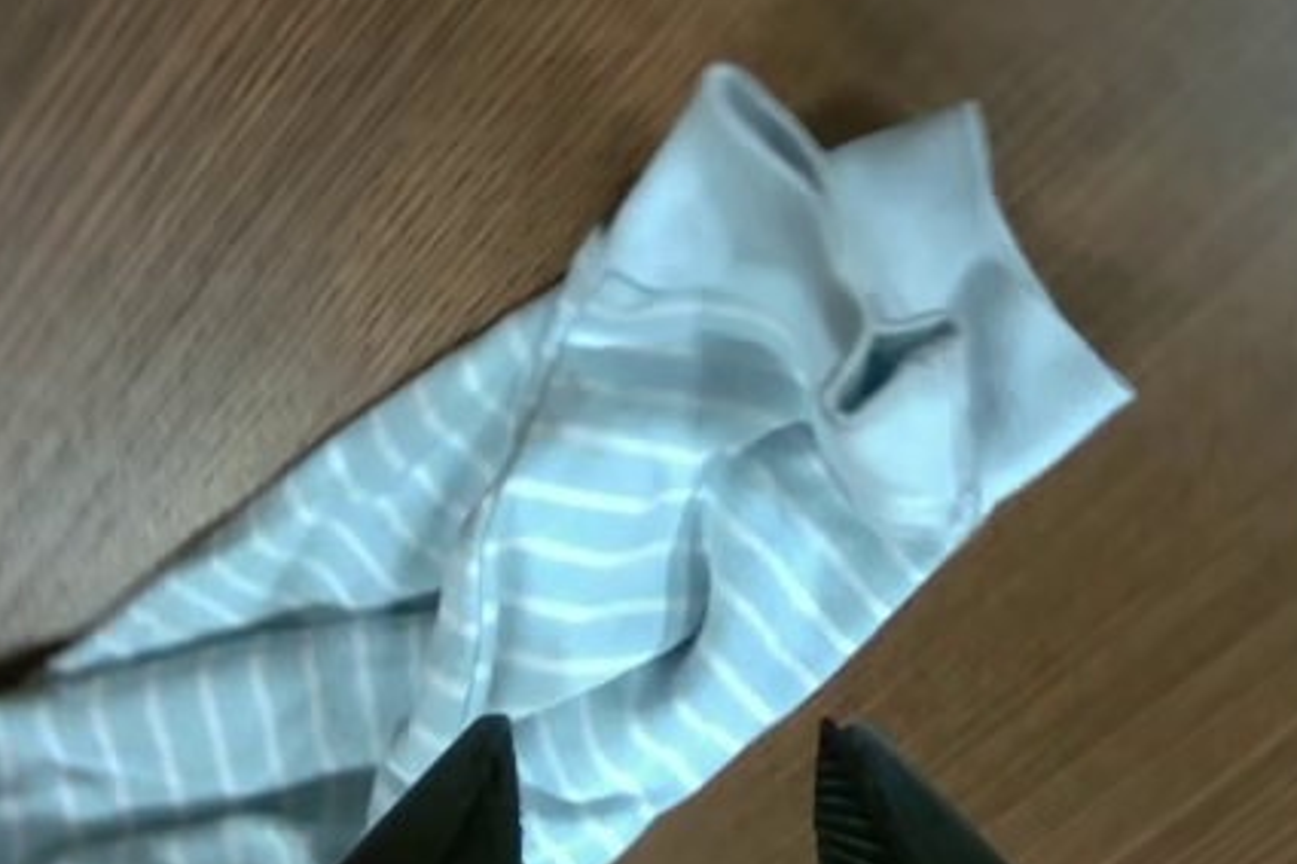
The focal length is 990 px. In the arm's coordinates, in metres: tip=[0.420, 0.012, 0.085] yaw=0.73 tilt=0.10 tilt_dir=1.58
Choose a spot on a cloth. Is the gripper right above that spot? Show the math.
Cloth: at (596, 544)
Spot straight below the gripper: (663, 449)
Offset right in the image ≈ -0.012 m
Offset up in the image ≈ -0.015 m
Image right, in the arm's axes = (cos(yaw), sin(yaw)) = (cos(0.73), sin(0.73)) = (0.745, 0.667)
Image up, in the arm's axes = (-sin(yaw), cos(yaw)) = (-0.667, 0.745)
Move = offset right × image right + offset up × image up = -0.012 × (0.745, 0.667) + (-0.015) × (-0.667, 0.745) = (0.001, -0.019) m
New position = tip + move = (0.420, 0.012) + (0.001, -0.019) = (0.421, -0.007) m
Length of the move = √(0.001² + (-0.019)²) = 0.019 m
Lined up (within 0.02 m)? 0.019 < 0.02, so yes
